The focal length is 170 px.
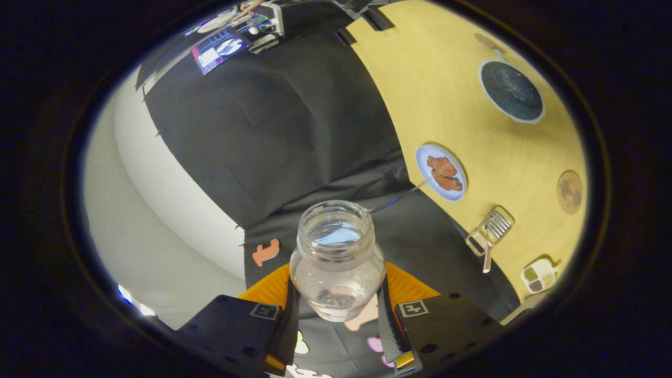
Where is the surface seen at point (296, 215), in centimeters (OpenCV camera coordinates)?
(-32.1, 16.5, 122.4)

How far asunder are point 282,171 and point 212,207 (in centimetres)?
99.4

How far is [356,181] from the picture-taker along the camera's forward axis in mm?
1124

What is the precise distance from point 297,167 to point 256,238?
796 millimetres

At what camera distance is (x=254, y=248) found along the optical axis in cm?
124.4

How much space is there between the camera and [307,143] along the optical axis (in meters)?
1.029

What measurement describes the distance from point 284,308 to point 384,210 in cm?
82.3

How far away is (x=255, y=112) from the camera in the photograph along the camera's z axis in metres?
0.790

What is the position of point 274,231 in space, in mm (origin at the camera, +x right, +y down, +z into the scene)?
(-518, 317, 1250)

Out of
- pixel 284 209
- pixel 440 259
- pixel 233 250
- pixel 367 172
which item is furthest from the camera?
pixel 233 250

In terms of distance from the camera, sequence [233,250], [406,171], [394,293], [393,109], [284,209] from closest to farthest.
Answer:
[394,293], [393,109], [406,171], [284,209], [233,250]

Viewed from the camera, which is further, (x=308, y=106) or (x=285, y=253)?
(x=285, y=253)

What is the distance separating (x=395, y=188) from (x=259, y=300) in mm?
916

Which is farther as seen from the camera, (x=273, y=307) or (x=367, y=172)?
(x=367, y=172)

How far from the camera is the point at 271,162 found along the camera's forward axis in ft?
3.549

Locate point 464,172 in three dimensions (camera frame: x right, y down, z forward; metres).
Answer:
(0.295, -0.062, 0.333)

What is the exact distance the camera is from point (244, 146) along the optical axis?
0.949 m

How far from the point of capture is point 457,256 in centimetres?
52.5

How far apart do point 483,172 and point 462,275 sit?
47.4 cm

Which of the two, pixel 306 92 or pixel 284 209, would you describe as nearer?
pixel 306 92

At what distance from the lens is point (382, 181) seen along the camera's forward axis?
1.005 metres

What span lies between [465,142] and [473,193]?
0.512ft

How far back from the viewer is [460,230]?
0.574 m
